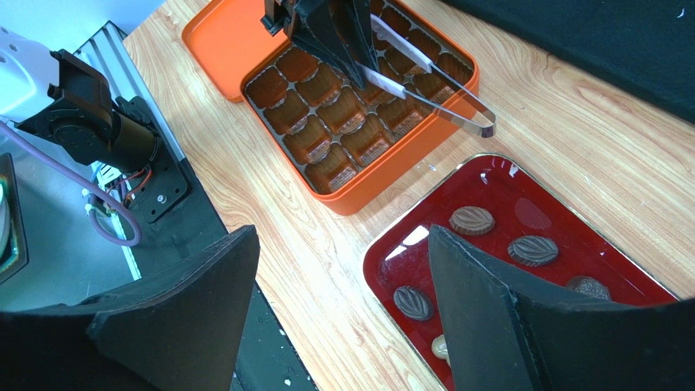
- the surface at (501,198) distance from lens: 30.8 centimeters.
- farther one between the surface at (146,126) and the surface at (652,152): The surface at (146,126).
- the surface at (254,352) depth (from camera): 33.9 centimeters.
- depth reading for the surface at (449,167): 33.4 centimeters.
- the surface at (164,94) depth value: 50.1 centimeters.
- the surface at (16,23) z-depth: 55.4 centimeters.
